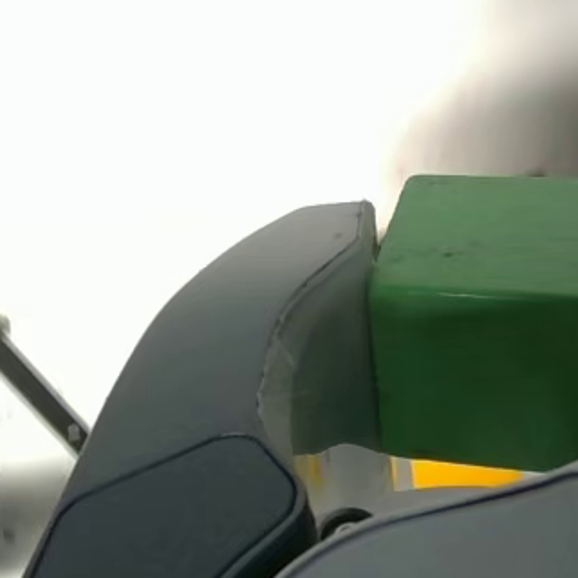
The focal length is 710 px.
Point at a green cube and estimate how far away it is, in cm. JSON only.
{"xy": [501, 273], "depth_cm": 10.5}
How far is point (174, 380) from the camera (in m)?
0.08
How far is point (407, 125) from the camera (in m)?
0.27
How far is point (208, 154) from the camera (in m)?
0.29
